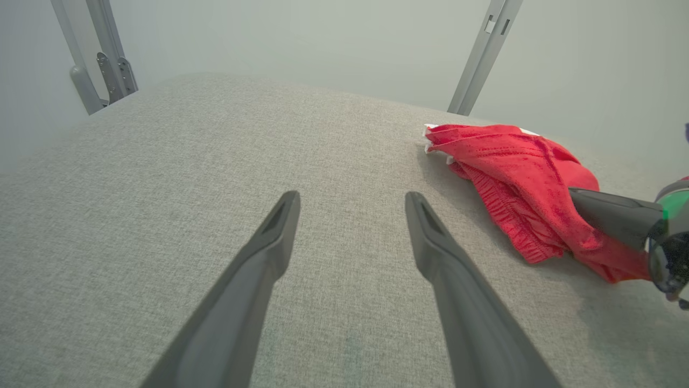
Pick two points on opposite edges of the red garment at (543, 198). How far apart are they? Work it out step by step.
Actual span ≈ 16.5 cm
Opposite edges: (479, 126), (616, 281)
Apparent span = √((616 - 479)² + (281 - 126)²) = 207 px
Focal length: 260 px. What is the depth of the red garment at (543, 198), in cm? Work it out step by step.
Distance = focal length · actual span / apparent span = 260 · 16.5 / 207 = 20.7 cm
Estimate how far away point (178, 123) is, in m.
0.29
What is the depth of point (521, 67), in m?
0.67
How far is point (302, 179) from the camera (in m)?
0.24
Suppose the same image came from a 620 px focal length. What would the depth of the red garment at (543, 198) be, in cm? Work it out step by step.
Distance = focal length · actual span / apparent span = 620 · 16.5 / 207 = 49.4 cm
